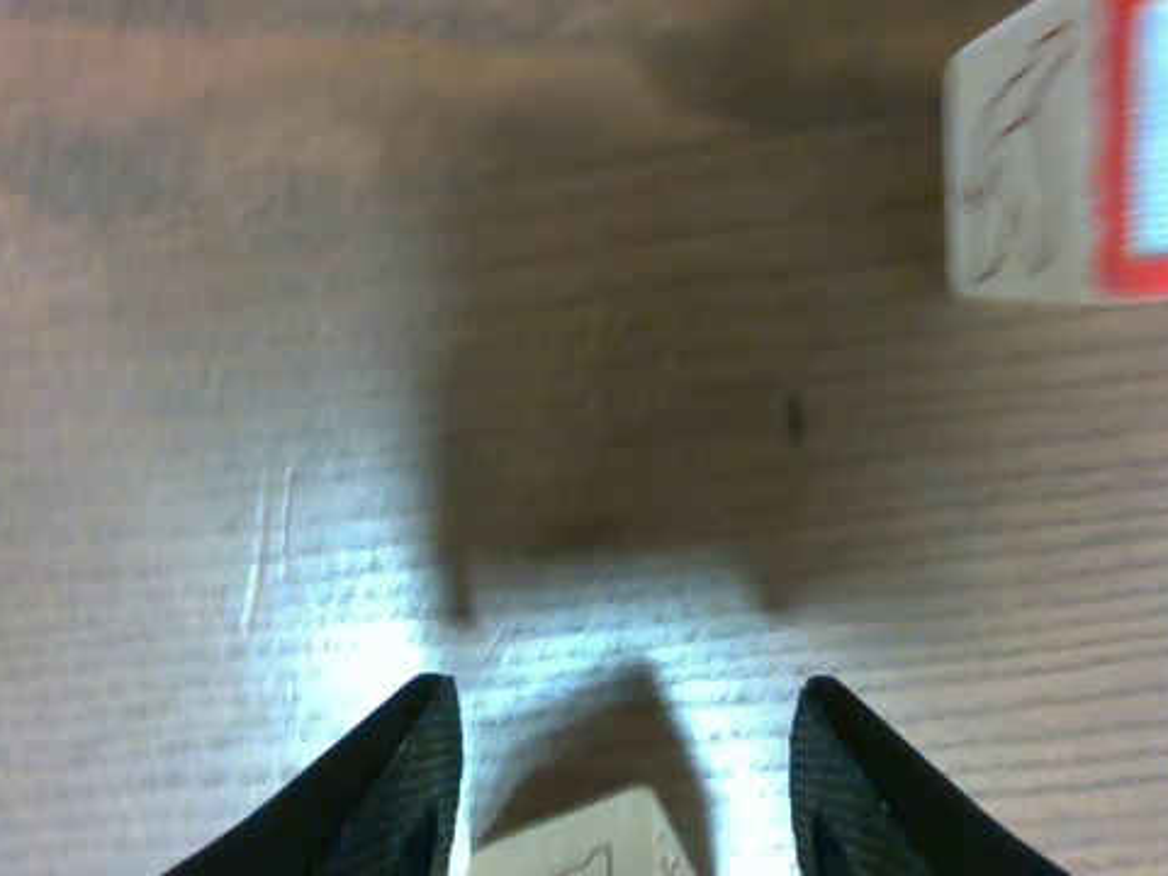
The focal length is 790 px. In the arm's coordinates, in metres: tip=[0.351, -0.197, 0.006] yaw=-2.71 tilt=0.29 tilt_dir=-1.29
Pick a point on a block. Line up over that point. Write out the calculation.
Block: pixel (1166, 144)
Spot straight below the gripper: (607, 658)
Gap right in the image ≈ 0.049 m
Gap up in the image ≈ 0.063 m
Image right, in the arm's axes = (cos(yaw), sin(yaw)) = (cos(-2.71), sin(-2.71)) = (-0.908, -0.418)
Image up, in the arm's axes = (-sin(yaw), cos(yaw)) = (0.418, -0.908)
Move = gap right × image right + gap up × image up = 0.049 × (-0.908, -0.418) + 0.063 × (0.418, -0.908) = (-0.018, -0.078) m
Goal = tip + move = (0.351, -0.197) + (-0.018, -0.078) = (0.333, -0.275) m
Distance to move = √((-0.018)² + (-0.078)²) = 0.080 m
Lined up before the move (within 0.02 m)? 0.080 ≥ 0.02, so no
